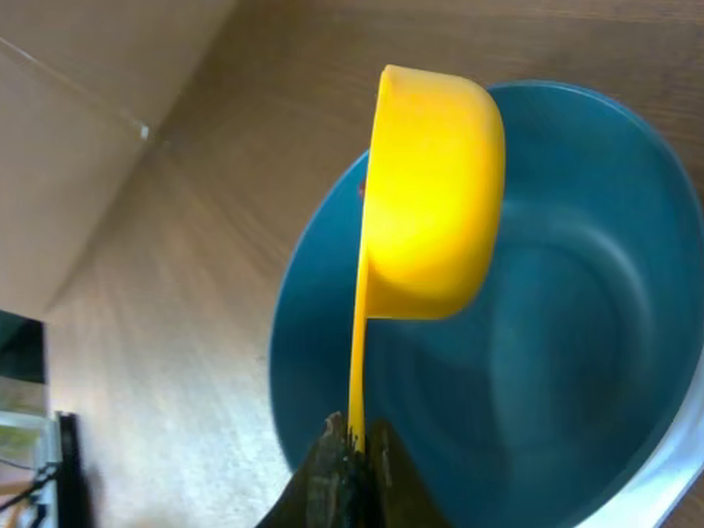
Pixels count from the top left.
(1) In terms of distance from the camera, does pixel (x=21, y=233) exceed pixel (x=137, y=382)? Answer yes or no.
Solution: Yes
(2) How far apart, point to point, are pixel (x=41, y=148) and pixel (x=214, y=56), in meters?
Solution: Estimated: 0.321 m.
(3) Going by depth from the camera, is pixel (x=41, y=148) the nearer one relative to pixel (x=214, y=135)? Answer yes or no.
Solution: No
(4) How far would I have to move to get from pixel (x=275, y=200) to pixel (x=612, y=210) in a straight line, in meters?
Solution: It comes to 0.347 m.
(5) Please compare pixel (x=275, y=200) and pixel (x=214, y=56) and say which is nearer to the camera.
Solution: Pixel (x=275, y=200) is closest.
(6) how far away is pixel (x=612, y=210) from the camera in this shot
Give it in meters.
Solution: It's roughly 0.177 m from the lens.
